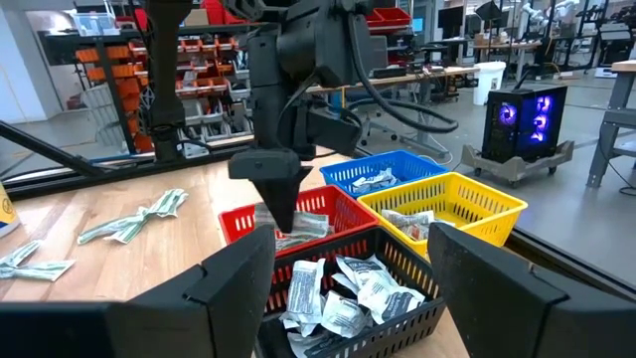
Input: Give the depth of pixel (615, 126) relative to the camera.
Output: Somewhere near 1.97 meters.
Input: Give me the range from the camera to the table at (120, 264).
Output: Estimated at 0.39 meters.
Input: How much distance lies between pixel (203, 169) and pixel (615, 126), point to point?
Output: About 2.45 meters apart.
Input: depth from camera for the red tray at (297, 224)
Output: 0.37 meters from the camera.
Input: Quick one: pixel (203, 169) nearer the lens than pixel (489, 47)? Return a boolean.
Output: True
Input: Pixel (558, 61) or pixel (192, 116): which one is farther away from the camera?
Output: Pixel (558, 61) sits farther back.
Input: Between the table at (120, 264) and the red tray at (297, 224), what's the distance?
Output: About 0.23 meters, straight-line.
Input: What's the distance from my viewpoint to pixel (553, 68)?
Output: That's 4.81 meters.
